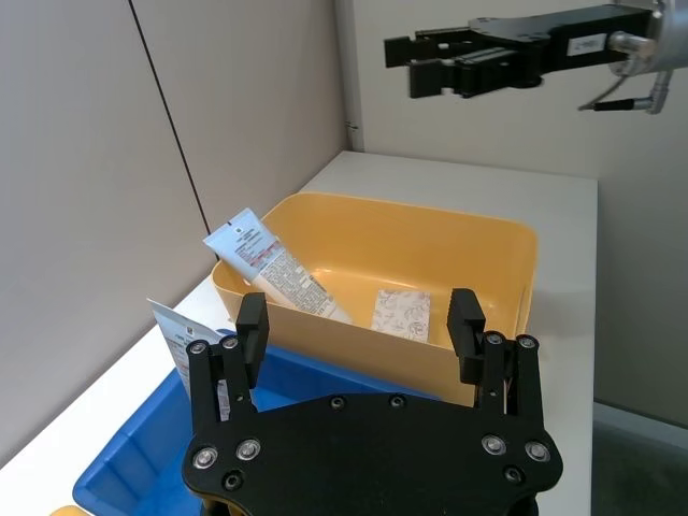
Input: How far away does the spot at pixel 341,143 sit from the point where this was shot? Tell me briefly.
Output: About 37.1 inches.
Input: The spot at pixel 439,66 is how far from the spot at pixel 341,143? Tell me briefly.
Output: 28.7 inches or so.
Input: distance from camera to the spot at pixel 439,66? Tell me briefly.
Output: 9.0 inches or so.
Input: closer to camera: the spot at pixel 344,129 or the spot at pixel 404,210? Tell me briefly.
Output: The closer one is the spot at pixel 404,210.
